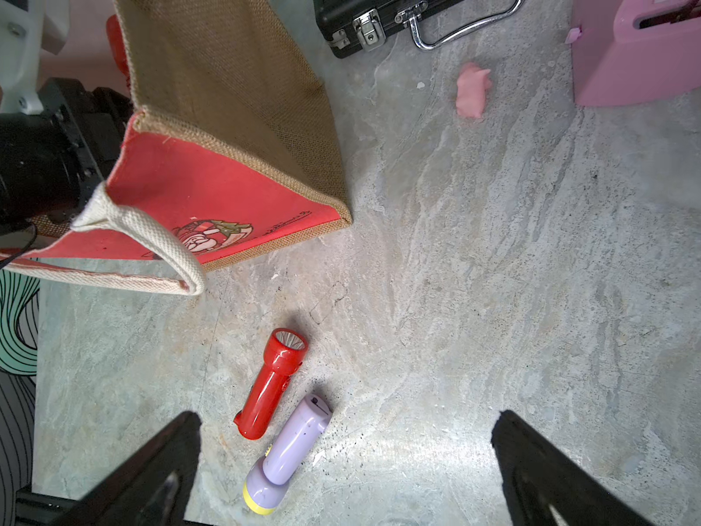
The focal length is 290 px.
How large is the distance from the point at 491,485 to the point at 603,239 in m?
0.229

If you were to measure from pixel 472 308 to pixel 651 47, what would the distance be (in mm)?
227

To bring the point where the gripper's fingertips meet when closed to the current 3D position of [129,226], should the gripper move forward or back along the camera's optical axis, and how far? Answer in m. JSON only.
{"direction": "forward", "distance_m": 0.069}

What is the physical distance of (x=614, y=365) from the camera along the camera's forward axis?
25.6 centimetres

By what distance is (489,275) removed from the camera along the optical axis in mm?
294

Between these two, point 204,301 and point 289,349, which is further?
point 204,301

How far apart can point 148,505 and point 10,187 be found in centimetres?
19.3

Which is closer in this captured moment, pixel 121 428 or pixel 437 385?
pixel 437 385

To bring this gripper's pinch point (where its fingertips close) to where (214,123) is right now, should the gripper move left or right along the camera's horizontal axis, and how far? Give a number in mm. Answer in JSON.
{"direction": "left", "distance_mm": 74}

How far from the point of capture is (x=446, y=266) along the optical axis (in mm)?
308

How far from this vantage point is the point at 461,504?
0.931ft

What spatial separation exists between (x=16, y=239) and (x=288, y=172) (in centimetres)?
18.5

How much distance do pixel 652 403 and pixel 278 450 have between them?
1.097 ft

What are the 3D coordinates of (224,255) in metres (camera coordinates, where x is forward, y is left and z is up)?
(0.377, 0.165, 0.010)

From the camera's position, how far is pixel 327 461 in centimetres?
33.1

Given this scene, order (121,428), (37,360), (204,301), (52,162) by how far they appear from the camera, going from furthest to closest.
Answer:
(37,360) → (121,428) → (204,301) → (52,162)

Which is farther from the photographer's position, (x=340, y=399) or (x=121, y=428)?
(x=121, y=428)

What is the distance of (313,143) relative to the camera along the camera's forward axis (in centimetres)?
32.5

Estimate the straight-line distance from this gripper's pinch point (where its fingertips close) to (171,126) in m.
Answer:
0.147

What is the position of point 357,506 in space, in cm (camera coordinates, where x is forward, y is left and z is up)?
(31.6, -0.6, -24.0)

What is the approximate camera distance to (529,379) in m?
0.275

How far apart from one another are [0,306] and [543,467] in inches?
34.53

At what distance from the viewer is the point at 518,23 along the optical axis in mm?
306

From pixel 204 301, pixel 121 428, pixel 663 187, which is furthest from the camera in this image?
pixel 121 428

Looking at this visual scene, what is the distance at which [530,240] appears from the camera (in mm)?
285

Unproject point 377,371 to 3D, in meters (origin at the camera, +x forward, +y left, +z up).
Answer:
(0.322, -0.029, -0.108)

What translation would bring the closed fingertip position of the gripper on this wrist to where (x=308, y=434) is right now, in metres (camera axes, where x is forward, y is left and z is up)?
(0.214, 0.041, -0.118)
